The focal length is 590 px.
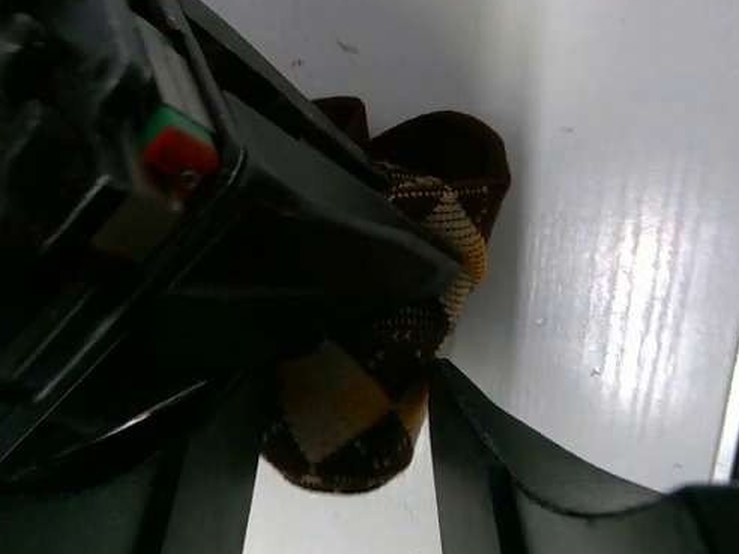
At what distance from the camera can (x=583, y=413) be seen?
6.68 inches

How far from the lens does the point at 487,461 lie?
0.269 feet

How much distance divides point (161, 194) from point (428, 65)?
0.355ft

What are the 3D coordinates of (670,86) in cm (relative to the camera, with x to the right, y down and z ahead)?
(7.4, -4.7, 14.5)

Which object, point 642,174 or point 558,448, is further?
point 642,174

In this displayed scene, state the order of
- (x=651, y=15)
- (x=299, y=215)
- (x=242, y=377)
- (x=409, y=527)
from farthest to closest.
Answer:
(x=409, y=527), (x=651, y=15), (x=242, y=377), (x=299, y=215)

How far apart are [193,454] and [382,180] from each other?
70mm

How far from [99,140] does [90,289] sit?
0.071ft

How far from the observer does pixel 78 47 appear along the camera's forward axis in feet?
0.24

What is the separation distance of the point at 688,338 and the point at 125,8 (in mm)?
152

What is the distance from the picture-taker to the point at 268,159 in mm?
81

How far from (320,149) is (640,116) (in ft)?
0.28

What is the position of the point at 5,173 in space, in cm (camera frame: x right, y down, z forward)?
(-3.8, -1.1, 6.1)

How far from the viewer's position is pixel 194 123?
7.2 centimetres

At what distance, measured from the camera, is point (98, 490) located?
61mm

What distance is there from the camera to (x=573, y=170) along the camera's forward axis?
0.15 m

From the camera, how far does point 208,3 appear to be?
16.7cm

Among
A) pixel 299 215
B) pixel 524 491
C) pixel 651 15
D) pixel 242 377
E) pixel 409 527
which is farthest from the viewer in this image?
pixel 409 527

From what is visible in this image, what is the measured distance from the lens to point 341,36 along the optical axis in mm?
161

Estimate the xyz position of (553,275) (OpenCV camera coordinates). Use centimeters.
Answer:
(5.1, 0.0, 16.2)

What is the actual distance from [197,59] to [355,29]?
0.281 feet

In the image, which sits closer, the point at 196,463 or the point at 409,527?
the point at 196,463
